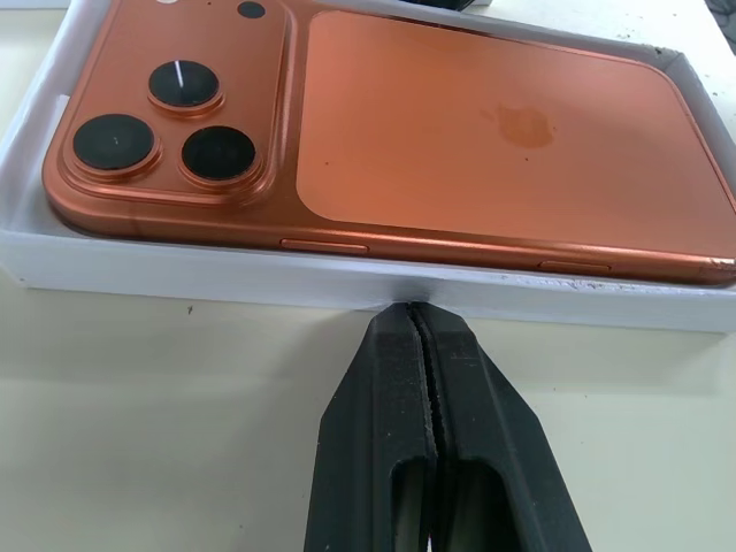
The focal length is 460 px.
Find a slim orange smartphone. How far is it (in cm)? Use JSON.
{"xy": [294, 125], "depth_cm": 9.4}
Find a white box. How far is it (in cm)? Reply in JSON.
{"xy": [47, 255], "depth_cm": 8.1}
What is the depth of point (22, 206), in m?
0.084
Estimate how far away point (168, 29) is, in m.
0.098
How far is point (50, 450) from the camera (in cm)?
8.1
